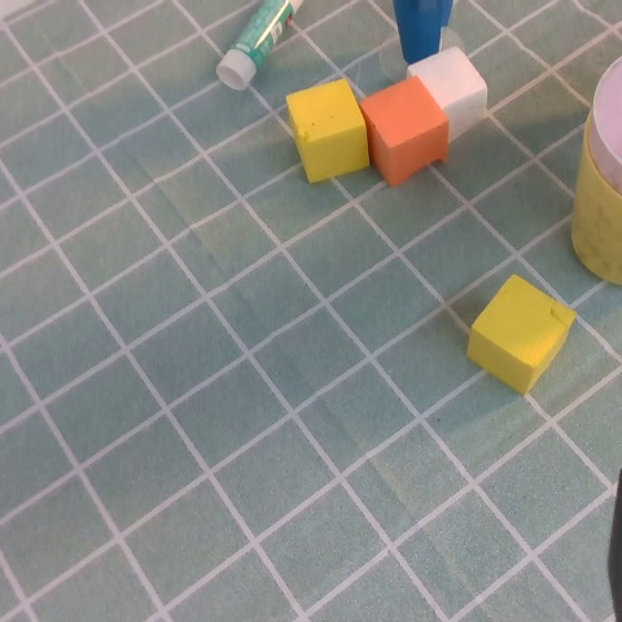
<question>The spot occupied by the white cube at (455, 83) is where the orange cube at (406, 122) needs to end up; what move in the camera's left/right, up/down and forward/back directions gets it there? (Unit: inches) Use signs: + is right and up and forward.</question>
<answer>(1.1, 1.0, 0.8)</answer>
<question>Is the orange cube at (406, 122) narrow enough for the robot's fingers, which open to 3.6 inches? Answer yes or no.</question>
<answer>yes</answer>
